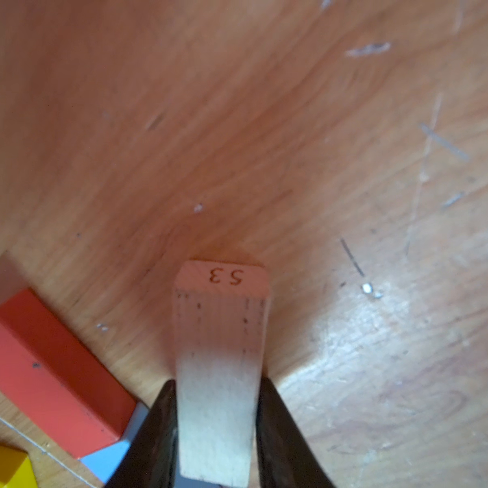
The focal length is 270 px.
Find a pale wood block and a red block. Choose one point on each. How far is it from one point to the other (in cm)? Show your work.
Pale wood block: at (223, 293), depth ≈ 6.7 cm
Red block: at (25, 351), depth ≈ 9.4 cm
Gap in the image plane ≈ 7.2 cm
Depth gap = 9.4 - 6.7 = 2.7 cm
Distance = √(gap in the image plane² + depth gap²) = √(7.2² + 2.7²) = 7.7 cm
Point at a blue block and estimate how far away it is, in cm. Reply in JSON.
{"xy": [101, 461], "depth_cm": 10.8}
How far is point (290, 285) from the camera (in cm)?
8.1
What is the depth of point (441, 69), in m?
0.06
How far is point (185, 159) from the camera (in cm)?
7.4
